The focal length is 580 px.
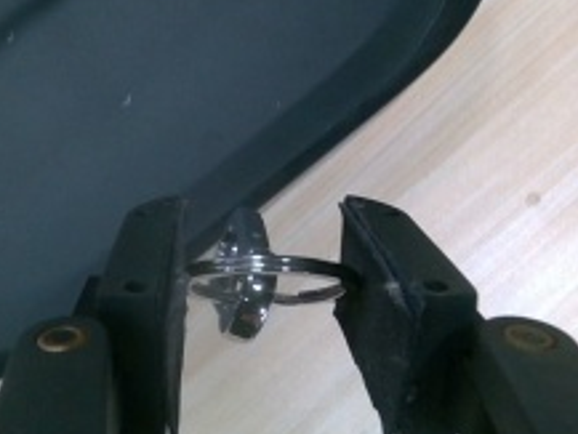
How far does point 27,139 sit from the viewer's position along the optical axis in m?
0.20

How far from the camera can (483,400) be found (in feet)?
0.24

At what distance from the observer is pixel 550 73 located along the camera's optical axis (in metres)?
0.26

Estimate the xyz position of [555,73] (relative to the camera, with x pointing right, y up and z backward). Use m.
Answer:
(0.111, 0.061, -0.259)

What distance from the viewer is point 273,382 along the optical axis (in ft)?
0.77

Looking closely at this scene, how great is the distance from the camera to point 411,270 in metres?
0.08

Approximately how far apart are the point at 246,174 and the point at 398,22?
0.283ft

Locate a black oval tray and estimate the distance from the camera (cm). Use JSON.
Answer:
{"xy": [43, 89], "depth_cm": 20.3}

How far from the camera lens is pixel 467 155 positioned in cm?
25.1

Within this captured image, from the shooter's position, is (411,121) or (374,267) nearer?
(374,267)

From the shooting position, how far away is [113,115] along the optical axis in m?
0.21

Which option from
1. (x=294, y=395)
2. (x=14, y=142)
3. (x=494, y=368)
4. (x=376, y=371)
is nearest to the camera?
(x=494, y=368)

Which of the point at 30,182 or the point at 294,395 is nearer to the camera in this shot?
the point at 30,182

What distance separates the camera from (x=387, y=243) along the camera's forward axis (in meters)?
0.09

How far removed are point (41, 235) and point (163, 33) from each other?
3.51 inches

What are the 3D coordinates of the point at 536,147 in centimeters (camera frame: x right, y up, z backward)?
(10.3, 2.9, -26.0)

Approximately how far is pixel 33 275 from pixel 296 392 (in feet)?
0.38

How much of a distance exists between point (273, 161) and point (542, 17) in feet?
0.43

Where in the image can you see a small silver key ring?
[291,270]
